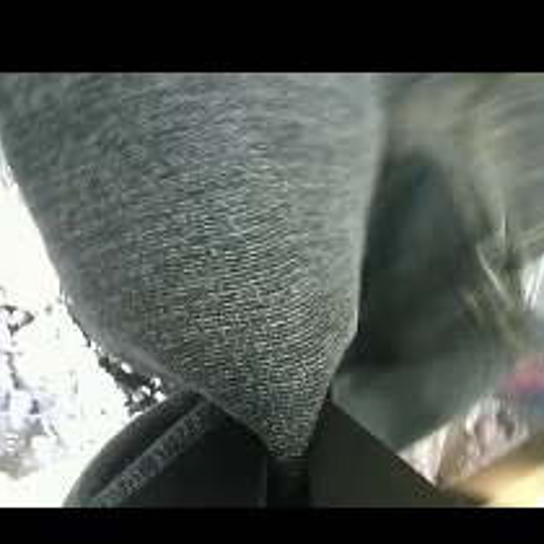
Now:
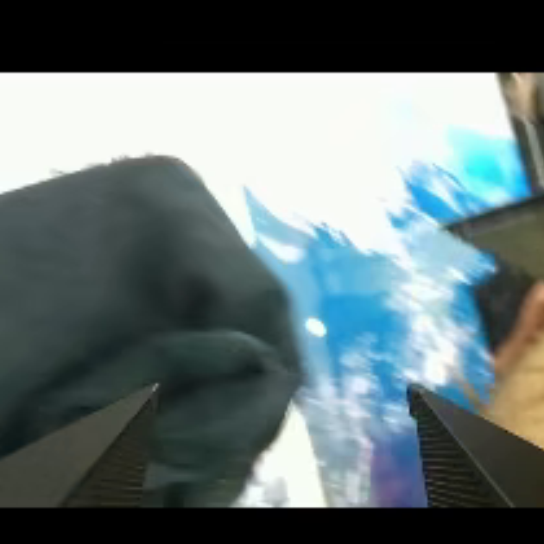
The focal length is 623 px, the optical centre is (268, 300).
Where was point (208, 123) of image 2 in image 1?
out of view
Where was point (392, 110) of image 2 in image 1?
out of view
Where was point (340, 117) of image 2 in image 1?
out of view
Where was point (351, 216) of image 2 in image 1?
out of view
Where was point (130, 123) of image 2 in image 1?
out of view
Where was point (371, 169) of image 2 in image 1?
out of view
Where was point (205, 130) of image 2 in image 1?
out of view
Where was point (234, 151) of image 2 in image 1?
out of view
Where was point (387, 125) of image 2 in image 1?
out of view
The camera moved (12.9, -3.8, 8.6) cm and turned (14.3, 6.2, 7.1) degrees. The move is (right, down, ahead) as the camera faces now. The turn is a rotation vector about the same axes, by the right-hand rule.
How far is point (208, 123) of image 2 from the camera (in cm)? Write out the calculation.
Same point in image 1: out of view, so can't triangulate
Depth ~ 46.0 cm
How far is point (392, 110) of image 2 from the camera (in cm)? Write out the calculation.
Same point in image 1: out of view, so can't triangulate
Depth ~ 62.3 cm
